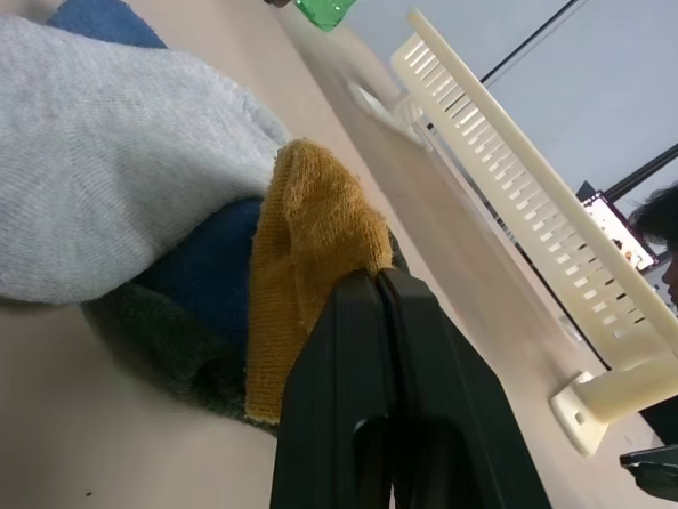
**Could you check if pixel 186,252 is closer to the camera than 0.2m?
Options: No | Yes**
Yes

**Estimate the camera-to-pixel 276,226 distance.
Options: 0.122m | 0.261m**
0.122m

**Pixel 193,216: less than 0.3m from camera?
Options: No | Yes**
Yes

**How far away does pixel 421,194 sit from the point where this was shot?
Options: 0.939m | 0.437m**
0.437m

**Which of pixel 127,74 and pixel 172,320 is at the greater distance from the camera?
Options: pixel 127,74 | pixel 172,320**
pixel 127,74

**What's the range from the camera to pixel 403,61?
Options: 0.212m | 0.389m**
0.389m

